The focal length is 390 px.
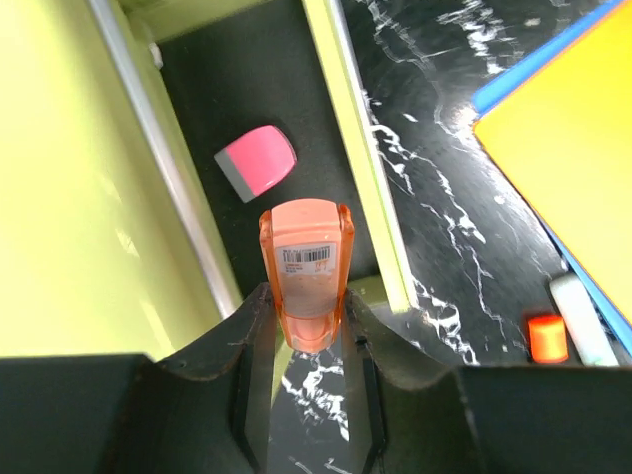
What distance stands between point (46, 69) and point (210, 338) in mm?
140

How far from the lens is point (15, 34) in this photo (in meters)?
0.15

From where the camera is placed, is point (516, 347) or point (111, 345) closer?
point (111, 345)

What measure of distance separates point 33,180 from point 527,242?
32.7cm

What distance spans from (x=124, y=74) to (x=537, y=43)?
0.27m

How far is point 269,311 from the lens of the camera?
11.4 cm

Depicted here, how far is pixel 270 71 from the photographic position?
0.30 meters

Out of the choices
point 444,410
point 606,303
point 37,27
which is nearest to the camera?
point 444,410

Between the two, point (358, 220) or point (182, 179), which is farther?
point (358, 220)

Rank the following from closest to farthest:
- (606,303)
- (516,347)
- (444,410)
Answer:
(444,410) → (606,303) → (516,347)

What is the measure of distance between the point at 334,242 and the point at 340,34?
169 mm

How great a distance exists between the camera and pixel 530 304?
0.33m

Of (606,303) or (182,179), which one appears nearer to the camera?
(182,179)

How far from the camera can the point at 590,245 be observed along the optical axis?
292 mm

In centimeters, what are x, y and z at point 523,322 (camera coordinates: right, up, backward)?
(17.8, -7.3, -33.1)

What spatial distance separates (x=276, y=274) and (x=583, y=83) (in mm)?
276

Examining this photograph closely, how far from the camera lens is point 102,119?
6.34 inches

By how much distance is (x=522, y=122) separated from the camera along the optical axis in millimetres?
285

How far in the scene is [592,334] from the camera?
1.018 feet

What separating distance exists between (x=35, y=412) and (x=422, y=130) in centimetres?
30.8

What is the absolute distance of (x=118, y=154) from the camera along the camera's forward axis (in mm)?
168

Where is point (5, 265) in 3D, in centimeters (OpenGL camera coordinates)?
(-13.7, -1.3, -17.0)

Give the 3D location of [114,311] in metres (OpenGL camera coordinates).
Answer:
(-0.090, -0.033, -0.173)
